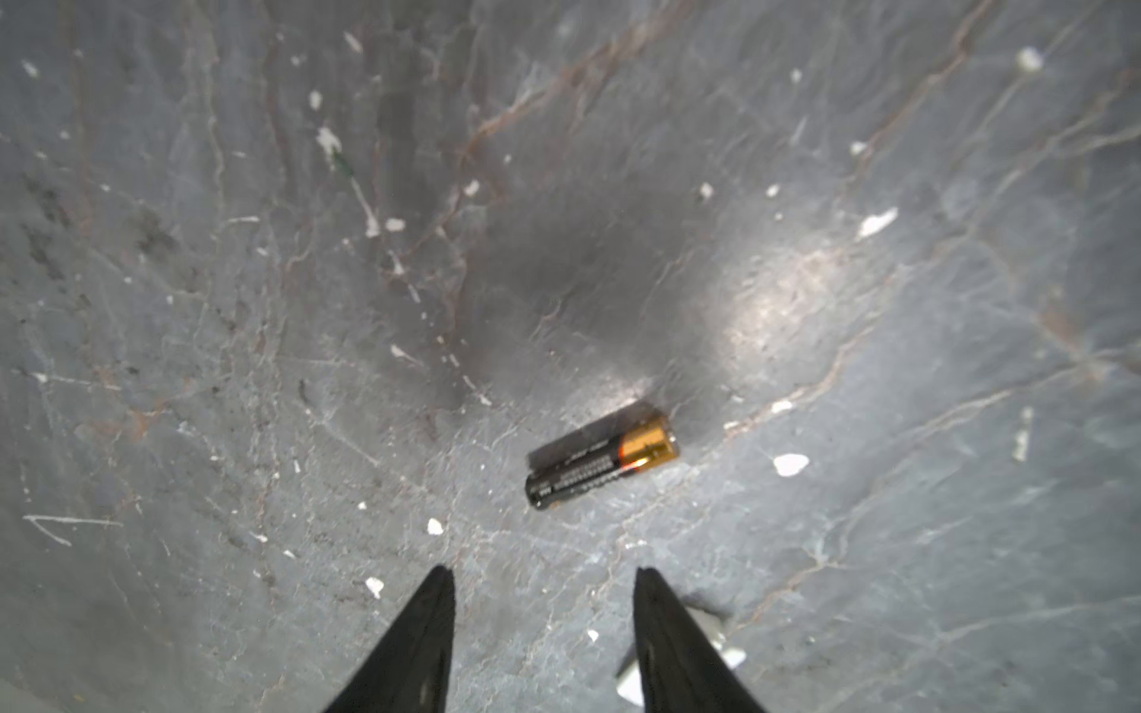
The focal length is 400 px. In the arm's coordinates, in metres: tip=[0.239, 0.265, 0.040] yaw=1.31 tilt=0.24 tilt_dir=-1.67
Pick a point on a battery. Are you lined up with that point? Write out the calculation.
Battery: at (639, 449)
Going straight down, the gripper lands at: (560, 504)
Offset right in the image ≈ 0.019 m
Offset up in the image ≈ 0.023 m
Image right, in the arm's axes = (cos(yaw), sin(yaw)) = (cos(1.31), sin(1.31)) = (0.258, 0.966)
Image up, in the arm's axes = (-sin(yaw), cos(yaw)) = (-0.966, 0.258)
Move = offset right * image right + offset up * image up = 0.019 * (0.258, 0.966) + 0.023 * (-0.966, 0.258) = (-0.017, 0.024) m
Goal = tip + move = (0.239, 0.265) + (-0.017, 0.024) = (0.222, 0.289) m
Length of the move = sqrt((-0.017)^2 + 0.024^2) = 0.029 m
Lined up (within 0.02 m)? 0.029 >= 0.02, so no
